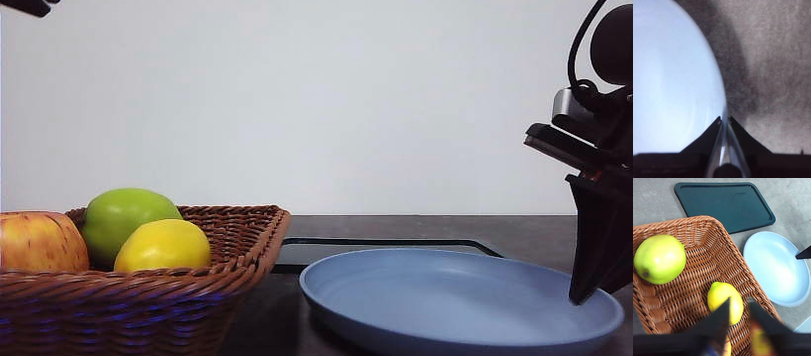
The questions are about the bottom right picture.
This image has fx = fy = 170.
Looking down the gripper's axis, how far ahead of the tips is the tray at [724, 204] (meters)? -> About 0.391 m
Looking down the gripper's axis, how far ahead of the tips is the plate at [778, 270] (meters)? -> About 0.307 m
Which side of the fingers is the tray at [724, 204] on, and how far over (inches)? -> Left by 1.7 in
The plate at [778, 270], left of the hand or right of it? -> Right
